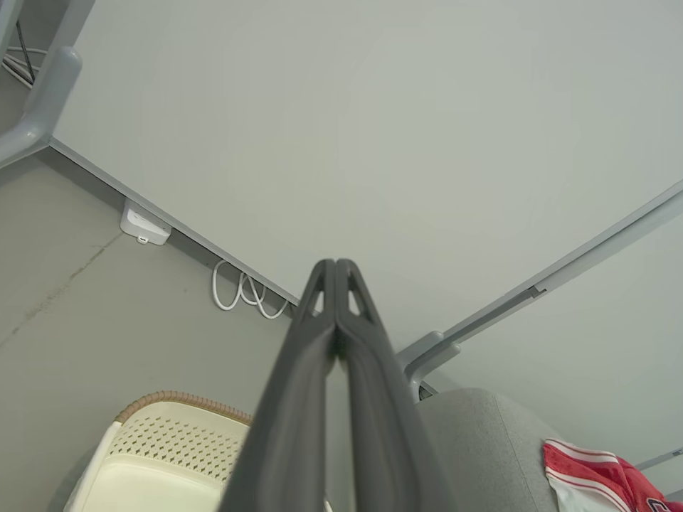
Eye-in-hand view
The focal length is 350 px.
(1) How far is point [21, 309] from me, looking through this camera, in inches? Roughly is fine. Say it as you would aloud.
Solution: nineteen inches
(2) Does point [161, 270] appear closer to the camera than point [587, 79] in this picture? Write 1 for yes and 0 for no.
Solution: 0
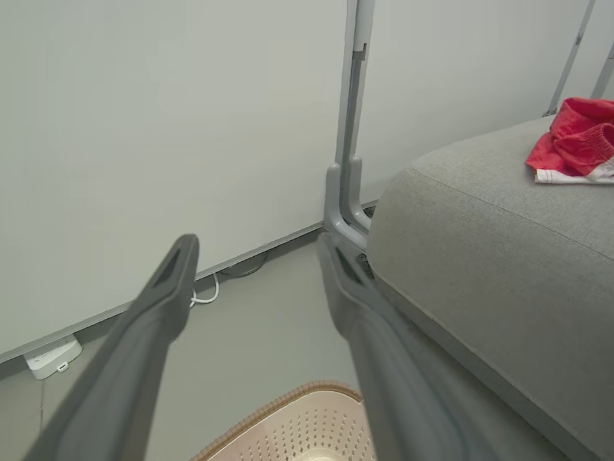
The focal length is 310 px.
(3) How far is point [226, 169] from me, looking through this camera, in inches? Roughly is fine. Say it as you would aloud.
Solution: twenty-four inches
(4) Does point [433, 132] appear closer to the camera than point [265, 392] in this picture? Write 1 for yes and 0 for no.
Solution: 0
